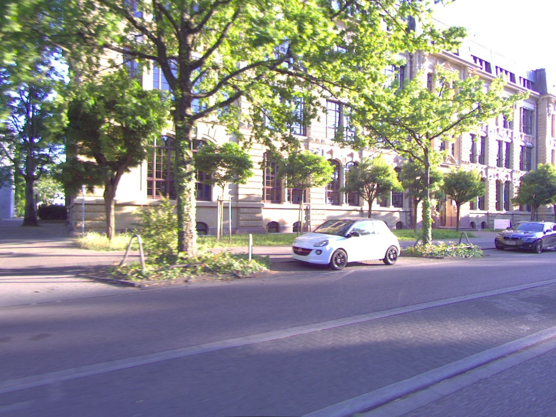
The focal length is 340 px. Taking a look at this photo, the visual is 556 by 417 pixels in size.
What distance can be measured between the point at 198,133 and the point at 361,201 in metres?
15.0

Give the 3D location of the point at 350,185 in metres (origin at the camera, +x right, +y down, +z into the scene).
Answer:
(4.40, -1.37, 21.24)

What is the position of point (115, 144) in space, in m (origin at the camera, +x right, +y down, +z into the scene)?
(-6.54, -2.47, 13.53)

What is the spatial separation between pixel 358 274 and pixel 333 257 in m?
1.12

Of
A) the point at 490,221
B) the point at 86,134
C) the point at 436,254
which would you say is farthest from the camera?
the point at 490,221

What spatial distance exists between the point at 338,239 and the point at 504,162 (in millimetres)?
42482

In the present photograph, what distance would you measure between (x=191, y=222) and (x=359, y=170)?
15.9 m

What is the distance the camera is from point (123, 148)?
13890 mm

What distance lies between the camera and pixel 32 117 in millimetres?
26528

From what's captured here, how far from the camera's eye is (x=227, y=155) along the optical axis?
15816mm

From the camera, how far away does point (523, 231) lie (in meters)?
16.7

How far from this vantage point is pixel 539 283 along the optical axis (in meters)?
7.82

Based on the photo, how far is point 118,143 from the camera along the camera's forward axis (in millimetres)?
13190

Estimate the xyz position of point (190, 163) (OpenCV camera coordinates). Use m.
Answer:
(-2.28, -1.13, 8.82)

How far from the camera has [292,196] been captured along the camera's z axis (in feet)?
87.7

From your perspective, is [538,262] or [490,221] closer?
[538,262]

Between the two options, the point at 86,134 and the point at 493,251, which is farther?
the point at 493,251

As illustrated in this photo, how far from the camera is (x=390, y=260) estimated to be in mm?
11238

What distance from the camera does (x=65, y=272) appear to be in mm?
7907

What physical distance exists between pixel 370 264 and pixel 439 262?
99.9 inches

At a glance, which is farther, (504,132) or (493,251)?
(504,132)

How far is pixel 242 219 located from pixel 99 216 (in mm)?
8072

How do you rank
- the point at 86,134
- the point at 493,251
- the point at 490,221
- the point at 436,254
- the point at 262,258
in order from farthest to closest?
1. the point at 490,221
2. the point at 493,251
3. the point at 436,254
4. the point at 86,134
5. the point at 262,258
